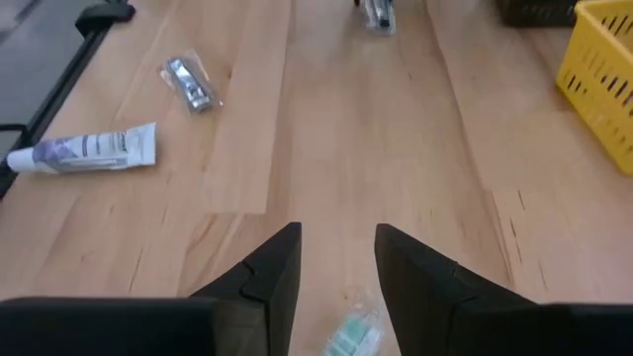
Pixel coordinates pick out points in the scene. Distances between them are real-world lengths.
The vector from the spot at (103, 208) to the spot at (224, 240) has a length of 3.7 inches.
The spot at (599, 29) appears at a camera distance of 7.5 inches.
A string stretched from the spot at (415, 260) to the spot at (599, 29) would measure 8.5 inches.
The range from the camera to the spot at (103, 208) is 8.6 inches.
